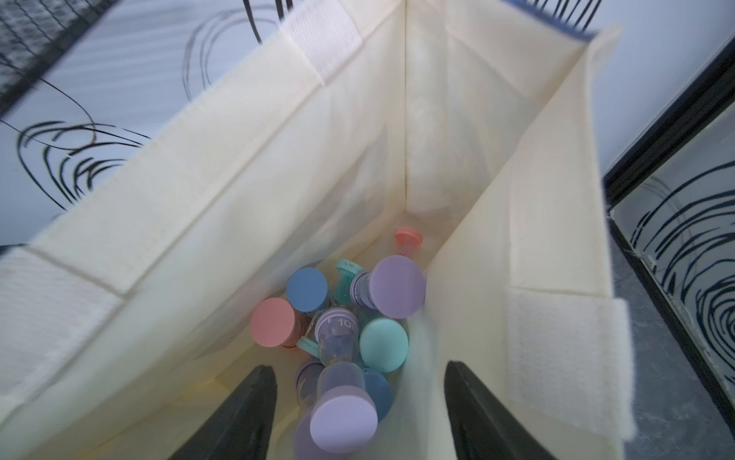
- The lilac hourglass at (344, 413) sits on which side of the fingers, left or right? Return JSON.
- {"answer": "left"}
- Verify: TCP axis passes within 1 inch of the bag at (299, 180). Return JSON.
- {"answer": false}
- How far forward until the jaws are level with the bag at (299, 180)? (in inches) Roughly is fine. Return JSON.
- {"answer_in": 4}
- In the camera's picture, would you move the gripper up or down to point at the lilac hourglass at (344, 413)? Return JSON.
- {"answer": "down"}
